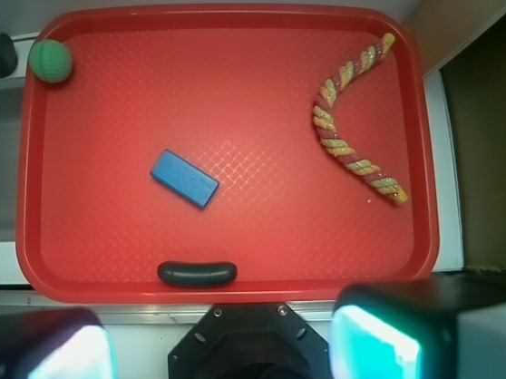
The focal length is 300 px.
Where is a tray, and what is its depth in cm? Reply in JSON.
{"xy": [210, 83], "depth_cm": 30.8}
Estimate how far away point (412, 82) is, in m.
0.298
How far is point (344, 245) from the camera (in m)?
0.297
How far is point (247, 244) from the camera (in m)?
0.296
